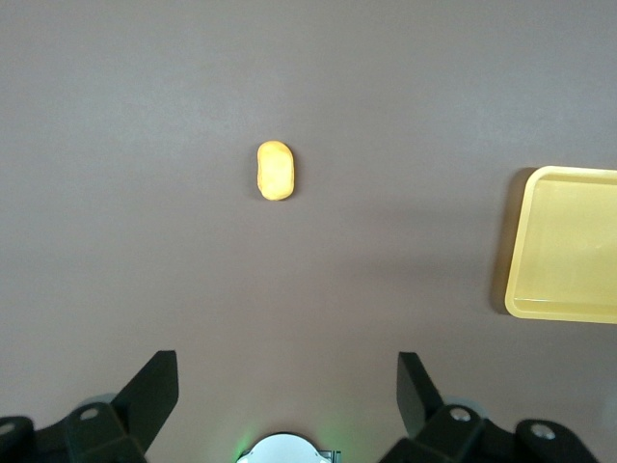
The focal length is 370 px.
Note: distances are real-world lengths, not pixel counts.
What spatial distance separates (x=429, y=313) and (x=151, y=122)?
0.575 m

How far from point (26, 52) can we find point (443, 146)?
682 mm

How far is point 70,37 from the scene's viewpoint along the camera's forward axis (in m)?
0.581

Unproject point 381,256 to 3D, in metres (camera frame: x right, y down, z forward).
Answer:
(0.121, 0.035, 0.648)

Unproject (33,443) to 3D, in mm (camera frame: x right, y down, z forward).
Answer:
(-74, 55, 98)

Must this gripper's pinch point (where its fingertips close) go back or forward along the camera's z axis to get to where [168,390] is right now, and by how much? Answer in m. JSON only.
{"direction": "back", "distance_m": 0.021}

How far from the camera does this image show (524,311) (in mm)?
650

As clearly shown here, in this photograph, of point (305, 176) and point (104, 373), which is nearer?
point (305, 176)

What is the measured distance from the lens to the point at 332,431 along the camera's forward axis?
0.717m

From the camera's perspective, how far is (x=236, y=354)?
687mm

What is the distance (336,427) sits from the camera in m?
0.716

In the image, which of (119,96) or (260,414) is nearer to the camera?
(119,96)

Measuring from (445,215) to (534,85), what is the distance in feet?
0.807

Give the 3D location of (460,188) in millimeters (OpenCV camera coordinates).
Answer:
(250, -79, 625)

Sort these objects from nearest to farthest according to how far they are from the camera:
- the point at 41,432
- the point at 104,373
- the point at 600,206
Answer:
the point at 41,432 < the point at 600,206 < the point at 104,373

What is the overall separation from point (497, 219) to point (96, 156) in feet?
2.244

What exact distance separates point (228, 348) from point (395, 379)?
314 millimetres

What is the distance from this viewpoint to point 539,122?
602 mm

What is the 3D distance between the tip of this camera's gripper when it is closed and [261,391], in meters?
0.590

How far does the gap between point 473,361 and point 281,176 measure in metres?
0.486

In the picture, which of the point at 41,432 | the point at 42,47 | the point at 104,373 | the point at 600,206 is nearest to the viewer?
the point at 41,432

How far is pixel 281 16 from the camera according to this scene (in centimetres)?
57.4

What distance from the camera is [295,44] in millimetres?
582

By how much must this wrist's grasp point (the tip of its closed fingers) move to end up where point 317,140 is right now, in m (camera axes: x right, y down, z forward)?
(0.021, -0.218, 0.447)

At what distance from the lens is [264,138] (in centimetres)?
61.1

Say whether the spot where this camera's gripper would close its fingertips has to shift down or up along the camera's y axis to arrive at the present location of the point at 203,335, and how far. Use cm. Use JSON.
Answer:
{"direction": "down", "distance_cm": 11.9}

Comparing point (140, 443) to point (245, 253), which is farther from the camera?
point (245, 253)
